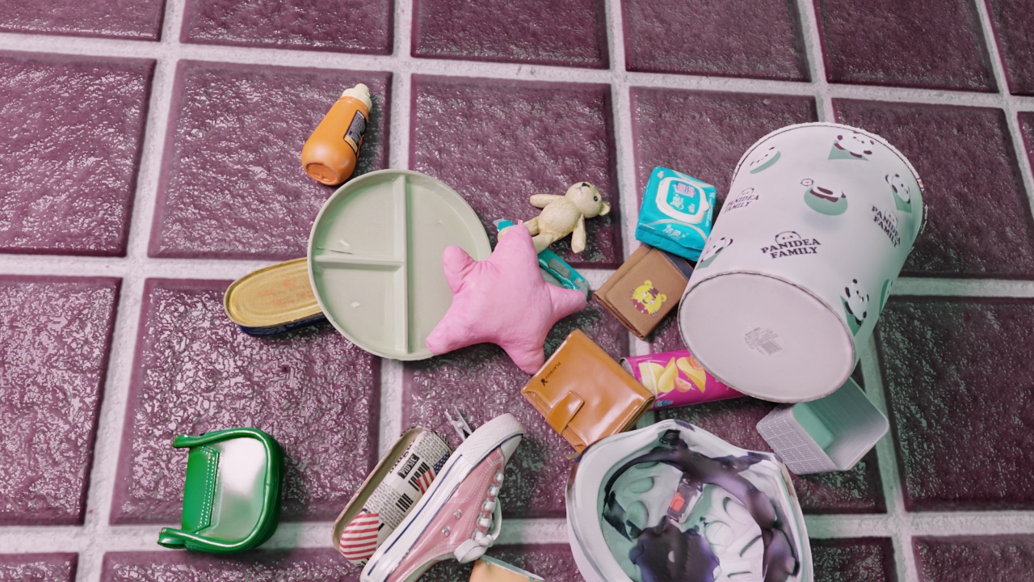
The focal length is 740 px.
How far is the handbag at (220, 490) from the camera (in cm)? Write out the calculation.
Opposite edges: (162, 527), (277, 527)
True span: about 12.2 cm
Span in pixels = 277 - 162 = 115 px
Distance = focal length * true span / span in pixels = 740 * 12.2 / 115 = 78.5 cm
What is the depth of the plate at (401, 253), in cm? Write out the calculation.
Opposite edges: (440, 180), (348, 341)
True span: about 22.0 cm
Span in pixels = sqrt((440 - 348)^2 + (341 - 180)^2) = 185 px
Distance = focal length * true span / span in pixels = 740 * 22.0 / 185 = 88.0 cm
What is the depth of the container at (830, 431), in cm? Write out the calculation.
Opposite edges: (782, 461), (863, 391)
True span: about 12.6 cm
Span in pixels = sqrt((863 - 782)^2 + (461 - 391)^2) = 107 px
Distance = focal length * true span / span in pixels = 740 * 12.6 / 107 = 87.1 cm
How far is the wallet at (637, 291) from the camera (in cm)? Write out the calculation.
Opposite edges: (684, 258), (622, 324)
True span: about 11.6 cm
Span in pixels = sqrt((684 - 622)^2 + (324 - 258)^2) = 91 px
Distance = focal length * true span / span in pixels = 740 * 11.6 / 91 = 94.3 cm
